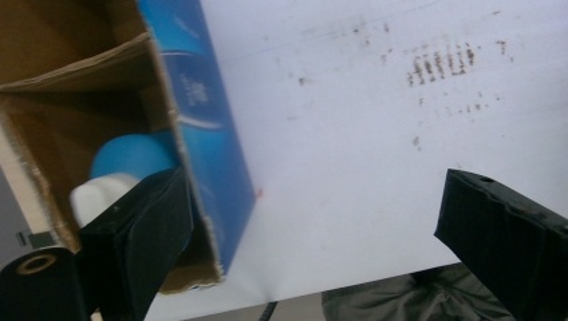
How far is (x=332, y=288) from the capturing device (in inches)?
14.53

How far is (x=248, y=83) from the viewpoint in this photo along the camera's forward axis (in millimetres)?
316

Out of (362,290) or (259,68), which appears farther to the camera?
(362,290)

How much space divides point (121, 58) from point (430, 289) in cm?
54.4

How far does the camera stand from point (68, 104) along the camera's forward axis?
8.35 inches

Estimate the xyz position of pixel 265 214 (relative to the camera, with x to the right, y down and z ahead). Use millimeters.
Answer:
(-22, 64, 347)

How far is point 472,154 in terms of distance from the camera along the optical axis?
329 millimetres

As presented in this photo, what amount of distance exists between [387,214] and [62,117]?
328 mm

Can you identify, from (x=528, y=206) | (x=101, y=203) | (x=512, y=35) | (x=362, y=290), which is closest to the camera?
(x=528, y=206)

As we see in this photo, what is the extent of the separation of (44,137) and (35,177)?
2.8 cm

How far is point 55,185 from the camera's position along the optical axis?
7.30 inches

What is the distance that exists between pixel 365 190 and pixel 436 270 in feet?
0.886

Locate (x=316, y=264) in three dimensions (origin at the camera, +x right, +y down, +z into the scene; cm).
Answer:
(4.0, 12.8, 36.0)

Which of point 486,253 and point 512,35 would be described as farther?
point 512,35

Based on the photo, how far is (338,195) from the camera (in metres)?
0.341

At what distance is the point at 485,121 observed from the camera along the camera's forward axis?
32.1 centimetres

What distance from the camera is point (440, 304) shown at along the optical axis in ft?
1.592

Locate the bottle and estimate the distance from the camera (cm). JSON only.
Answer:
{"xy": [130, 161], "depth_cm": 17.4}
